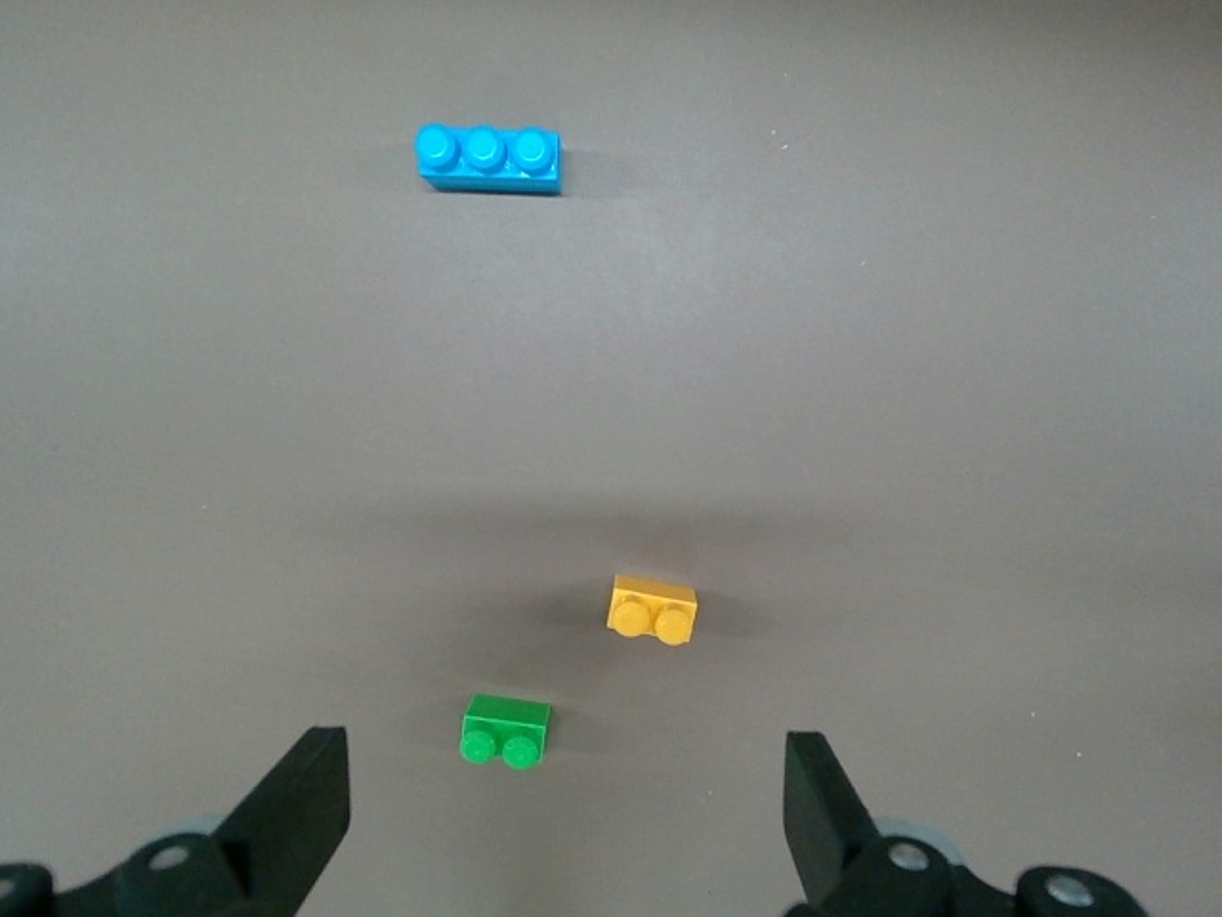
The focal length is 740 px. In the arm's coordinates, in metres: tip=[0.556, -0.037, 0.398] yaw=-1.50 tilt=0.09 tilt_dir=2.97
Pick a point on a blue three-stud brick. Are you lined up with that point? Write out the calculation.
Blue three-stud brick: at (489, 155)
Where the gripper would land: (614, 456)
Offset right in the image ≈ -0.076 m
Offset up in the image ≈ 0.209 m
Image right, in the arm's axes = (cos(yaw), sin(yaw)) = (cos(-1.50), sin(-1.50)) = (0.071, -0.997)
Image up, in the arm's axes = (-sin(yaw), cos(yaw)) = (0.997, 0.071)
Move = offset right * image right + offset up * image up = -0.076 * (0.071, -0.997) + 0.209 * (0.997, 0.071) = (0.203, 0.091) m
Target = tip + move = (0.556, -0.037) + (0.203, 0.091) = (0.759, 0.054) m
Distance to move = sqrt(0.203^2 + 0.091^2) = 0.222 m
Lined up (within 0.02 m)? 0.222 >= 0.02, so no
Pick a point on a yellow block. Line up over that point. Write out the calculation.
Yellow block: at (652, 610)
Where the gripper would land: (614, 456)
Offset right in the image ≈ 0.025 m
Offset up in the image ≈ -0.107 m
Image right, in the arm's axes = (cos(yaw), sin(yaw)) = (cos(-1.50), sin(-1.50)) = (0.071, -0.997)
Image up, in the arm's axes = (-sin(yaw), cos(yaw)) = (0.997, 0.071)
Move = offset right * image right + offset up * image up = 0.025 * (0.071, -0.997) + (-0.107) * (0.997, 0.071) = (-0.105, -0.033) m
Target = tip + move = (0.556, -0.037) + (-0.105, -0.033) = (0.451, -0.070) m
Distance to move = sqrt((-0.105)^2 + (-0.033)^2) = 0.110 m
Lined up already (within 0.02 m)? 0.110 >= 0.02, so no
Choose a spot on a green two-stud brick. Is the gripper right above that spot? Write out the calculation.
Green two-stud brick: at (506, 732)
Where the gripper would land: (614, 456)
Offset right in the image ≈ -0.083 m
Offset up in the image ≈ -0.201 m
Image right, in the arm's axes = (cos(yaw), sin(yaw)) = (cos(-1.50), sin(-1.50)) = (0.071, -0.997)
Image up, in the arm's axes = (-sin(yaw), cos(yaw)) = (0.997, 0.071)
Move = offset right * image right + offset up * image up = -0.083 * (0.071, -0.997) + (-0.201) * (0.997, 0.071) = (-0.206, 0.068) m
Target = tip + move = (0.556, -0.037) + (-0.206, 0.068) = (0.350, 0.031) m
Distance to move = sqrt((-0.206)^2 + 0.068^2) = 0.217 m
Lined up (within 0.02 m)? 0.217 >= 0.02, so no
